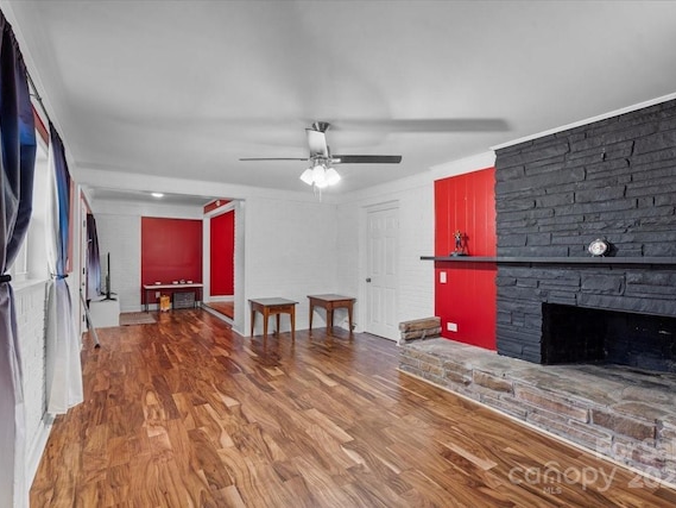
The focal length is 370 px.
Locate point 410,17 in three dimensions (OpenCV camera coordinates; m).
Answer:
(0.34, -1.12, 1.75)

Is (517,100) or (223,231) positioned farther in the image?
(223,231)

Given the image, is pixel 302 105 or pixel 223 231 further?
pixel 223 231

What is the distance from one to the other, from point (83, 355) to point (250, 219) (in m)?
2.82

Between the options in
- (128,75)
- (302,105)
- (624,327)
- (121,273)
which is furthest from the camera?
(121,273)

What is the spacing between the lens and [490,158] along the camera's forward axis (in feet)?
13.0

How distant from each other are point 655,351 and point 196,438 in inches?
144

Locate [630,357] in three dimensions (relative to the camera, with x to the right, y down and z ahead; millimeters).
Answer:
(2536, 897, 3207)

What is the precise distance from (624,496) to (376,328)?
401 centimetres

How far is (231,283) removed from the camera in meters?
8.99

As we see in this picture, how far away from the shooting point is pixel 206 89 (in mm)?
2509

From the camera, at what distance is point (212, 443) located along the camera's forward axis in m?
2.51

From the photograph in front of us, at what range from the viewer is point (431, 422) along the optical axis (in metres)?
2.82

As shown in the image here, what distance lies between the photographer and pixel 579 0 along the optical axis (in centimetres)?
164

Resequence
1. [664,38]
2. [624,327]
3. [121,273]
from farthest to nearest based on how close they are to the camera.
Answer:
[121,273]
[624,327]
[664,38]

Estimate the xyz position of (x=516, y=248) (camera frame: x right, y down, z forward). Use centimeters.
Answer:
(172, -6, 358)

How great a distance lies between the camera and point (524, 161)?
11.6 feet

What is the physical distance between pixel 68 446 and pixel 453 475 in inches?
97.1

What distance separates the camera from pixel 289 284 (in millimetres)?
6196

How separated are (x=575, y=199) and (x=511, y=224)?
627 mm

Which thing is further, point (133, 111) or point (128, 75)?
point (133, 111)

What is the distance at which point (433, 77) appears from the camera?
2333 mm

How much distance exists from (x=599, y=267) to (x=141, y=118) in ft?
12.6
